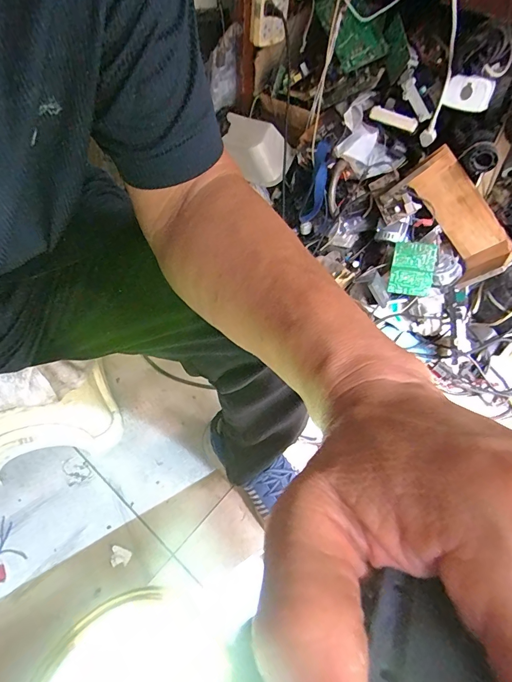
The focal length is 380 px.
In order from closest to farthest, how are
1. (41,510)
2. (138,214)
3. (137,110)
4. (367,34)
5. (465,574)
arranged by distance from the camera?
(465,574), (137,110), (138,214), (41,510), (367,34)

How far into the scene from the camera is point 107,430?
74.2 cm

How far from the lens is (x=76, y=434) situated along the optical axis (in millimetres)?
691

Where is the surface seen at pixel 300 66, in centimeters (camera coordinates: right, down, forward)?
(10.7, -66.5, 92.8)

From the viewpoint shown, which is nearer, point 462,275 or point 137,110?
point 137,110

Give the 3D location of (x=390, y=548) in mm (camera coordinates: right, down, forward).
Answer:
(32, 50, 93)

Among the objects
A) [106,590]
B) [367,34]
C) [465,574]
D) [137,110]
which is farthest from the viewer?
[367,34]

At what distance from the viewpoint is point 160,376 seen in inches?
34.08

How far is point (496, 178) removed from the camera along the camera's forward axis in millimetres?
856

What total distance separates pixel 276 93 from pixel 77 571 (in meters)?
1.102

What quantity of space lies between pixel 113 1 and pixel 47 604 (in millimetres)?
771

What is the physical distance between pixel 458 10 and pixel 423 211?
1.245 feet

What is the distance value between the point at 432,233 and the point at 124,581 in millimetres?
988

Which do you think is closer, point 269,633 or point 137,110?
point 269,633

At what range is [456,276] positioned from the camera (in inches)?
36.79

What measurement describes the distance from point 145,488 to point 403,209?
0.837 meters

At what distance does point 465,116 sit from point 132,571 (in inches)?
44.50

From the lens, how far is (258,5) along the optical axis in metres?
0.814

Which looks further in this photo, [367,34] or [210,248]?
[367,34]

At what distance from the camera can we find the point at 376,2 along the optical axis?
0.811 metres

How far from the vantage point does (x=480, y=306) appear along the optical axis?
0.911 metres

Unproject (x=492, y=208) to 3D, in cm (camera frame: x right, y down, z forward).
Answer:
(54.6, -30.5, 88.4)

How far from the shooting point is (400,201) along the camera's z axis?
2.972 feet
